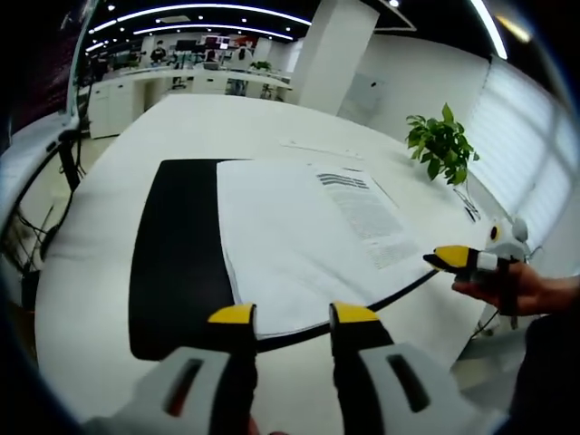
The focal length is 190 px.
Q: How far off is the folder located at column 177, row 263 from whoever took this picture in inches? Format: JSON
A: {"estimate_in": 7}
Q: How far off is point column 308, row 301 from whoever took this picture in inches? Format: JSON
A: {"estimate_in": 7}
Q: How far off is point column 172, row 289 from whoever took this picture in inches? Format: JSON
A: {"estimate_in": 6}
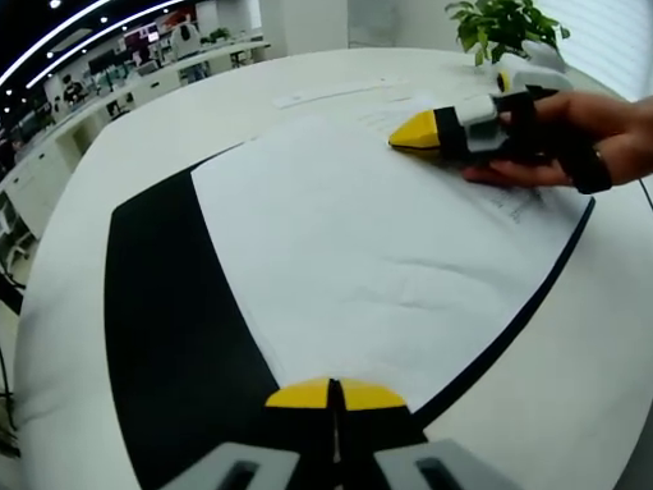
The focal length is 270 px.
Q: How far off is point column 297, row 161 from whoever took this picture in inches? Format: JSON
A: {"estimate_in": 10}
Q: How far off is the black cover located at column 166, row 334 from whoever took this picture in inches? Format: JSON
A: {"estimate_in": 6}
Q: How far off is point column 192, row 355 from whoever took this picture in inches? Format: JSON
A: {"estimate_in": 5}
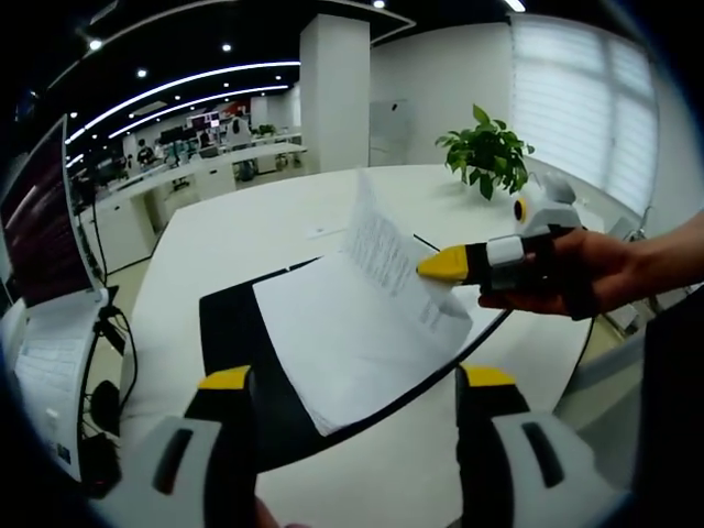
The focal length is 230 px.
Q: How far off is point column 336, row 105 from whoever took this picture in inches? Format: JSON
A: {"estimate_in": 92}
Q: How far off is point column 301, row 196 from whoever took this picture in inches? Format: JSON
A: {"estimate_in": 31}
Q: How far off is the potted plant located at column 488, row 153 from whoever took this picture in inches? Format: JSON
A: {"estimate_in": 27}
